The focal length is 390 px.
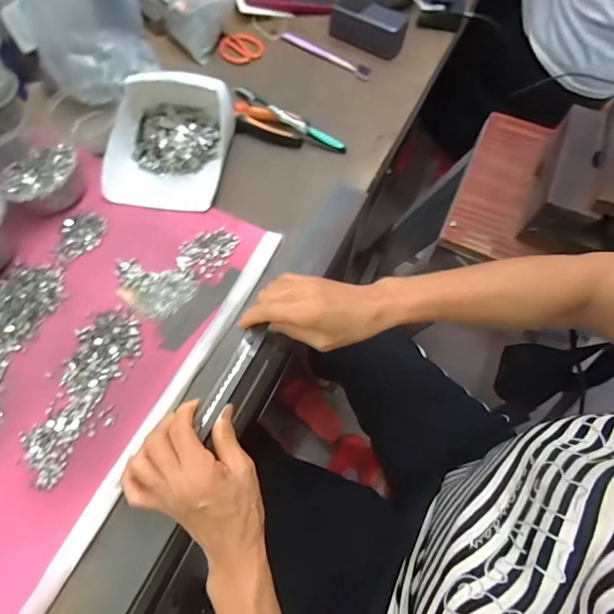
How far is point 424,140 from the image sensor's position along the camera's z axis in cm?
119.4

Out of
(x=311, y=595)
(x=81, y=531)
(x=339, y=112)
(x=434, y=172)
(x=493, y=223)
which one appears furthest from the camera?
(x=434, y=172)

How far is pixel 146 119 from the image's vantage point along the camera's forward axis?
536 mm

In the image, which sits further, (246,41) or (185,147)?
(246,41)

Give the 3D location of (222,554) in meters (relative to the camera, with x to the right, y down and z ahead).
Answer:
(-0.065, 0.191, 0.305)

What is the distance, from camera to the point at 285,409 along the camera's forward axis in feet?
3.452

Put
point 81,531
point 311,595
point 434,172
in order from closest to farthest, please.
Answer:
1. point 81,531
2. point 311,595
3. point 434,172

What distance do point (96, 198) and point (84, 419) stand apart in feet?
0.941

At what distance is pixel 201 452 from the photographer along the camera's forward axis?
319mm

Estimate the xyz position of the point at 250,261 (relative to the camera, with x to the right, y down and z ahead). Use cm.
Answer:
(-6.8, -5.6, 46.2)

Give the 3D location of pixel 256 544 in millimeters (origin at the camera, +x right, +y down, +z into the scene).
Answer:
(-40, 187, 312)

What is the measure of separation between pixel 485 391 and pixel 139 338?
88.3 centimetres

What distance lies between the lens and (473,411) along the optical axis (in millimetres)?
573

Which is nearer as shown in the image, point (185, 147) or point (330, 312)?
point (330, 312)

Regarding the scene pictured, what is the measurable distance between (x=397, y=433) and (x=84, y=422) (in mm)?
422

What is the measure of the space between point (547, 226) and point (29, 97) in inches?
31.60

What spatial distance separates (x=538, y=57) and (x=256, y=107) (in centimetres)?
78.0

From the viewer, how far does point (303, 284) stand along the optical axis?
0.376m

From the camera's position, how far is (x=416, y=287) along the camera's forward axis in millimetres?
380

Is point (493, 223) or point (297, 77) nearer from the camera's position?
point (493, 223)

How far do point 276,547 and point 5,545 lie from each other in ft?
0.953

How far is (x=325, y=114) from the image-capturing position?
2.090ft

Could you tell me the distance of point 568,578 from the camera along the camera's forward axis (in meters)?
0.228
